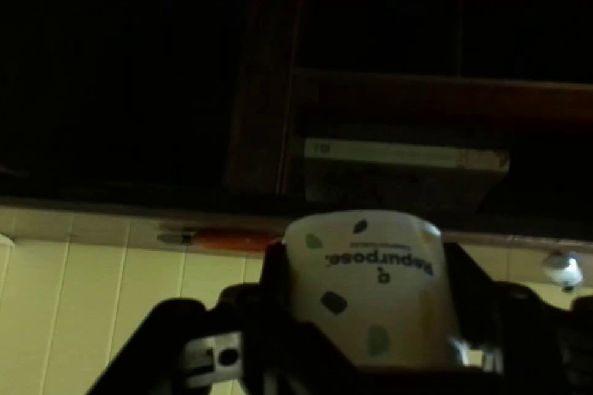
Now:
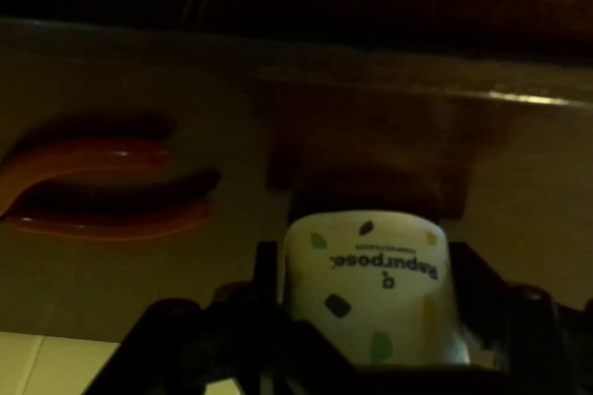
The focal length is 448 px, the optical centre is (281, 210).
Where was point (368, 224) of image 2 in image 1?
moved
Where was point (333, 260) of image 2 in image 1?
moved
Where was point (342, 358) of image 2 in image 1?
on the gripper
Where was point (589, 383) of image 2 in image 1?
on the gripper
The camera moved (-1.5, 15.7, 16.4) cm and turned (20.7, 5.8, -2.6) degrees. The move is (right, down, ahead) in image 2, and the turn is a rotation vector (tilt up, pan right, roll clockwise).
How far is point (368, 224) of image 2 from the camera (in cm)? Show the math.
In image 1: it moved, so can't triangulate
Estimated depth ≈ 14.2 cm
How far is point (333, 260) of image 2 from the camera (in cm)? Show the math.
In image 1: it moved, so can't triangulate
Estimated depth ≈ 13.7 cm
